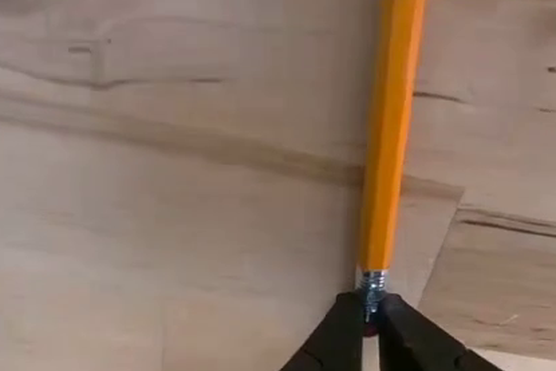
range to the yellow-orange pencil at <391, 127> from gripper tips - 4.6 centimeters
